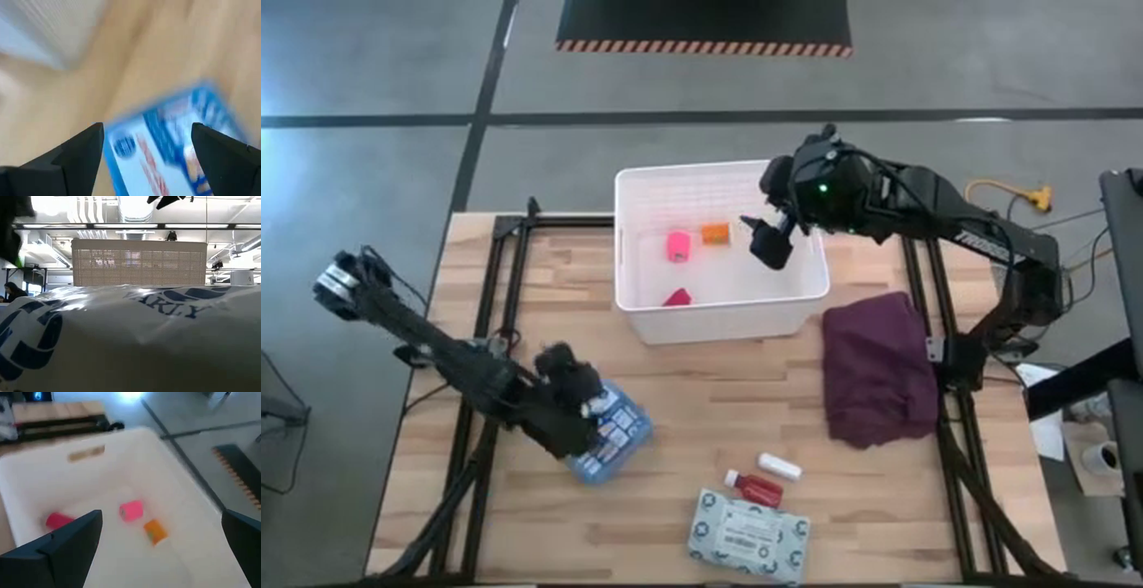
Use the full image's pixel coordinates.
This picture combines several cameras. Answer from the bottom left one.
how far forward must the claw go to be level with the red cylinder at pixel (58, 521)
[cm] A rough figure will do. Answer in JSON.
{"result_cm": 27}
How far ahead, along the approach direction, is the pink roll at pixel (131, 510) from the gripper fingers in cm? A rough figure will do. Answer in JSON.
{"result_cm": 33}
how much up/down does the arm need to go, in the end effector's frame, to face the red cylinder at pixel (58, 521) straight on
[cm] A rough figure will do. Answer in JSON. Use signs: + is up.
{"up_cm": -16}
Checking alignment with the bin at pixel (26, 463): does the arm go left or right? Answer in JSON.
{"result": "left"}
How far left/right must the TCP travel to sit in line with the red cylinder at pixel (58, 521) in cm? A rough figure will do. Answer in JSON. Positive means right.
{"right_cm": -23}
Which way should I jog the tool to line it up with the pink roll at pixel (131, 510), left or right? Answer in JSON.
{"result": "left"}
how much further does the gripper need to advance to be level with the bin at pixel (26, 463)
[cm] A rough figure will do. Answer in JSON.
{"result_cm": 20}
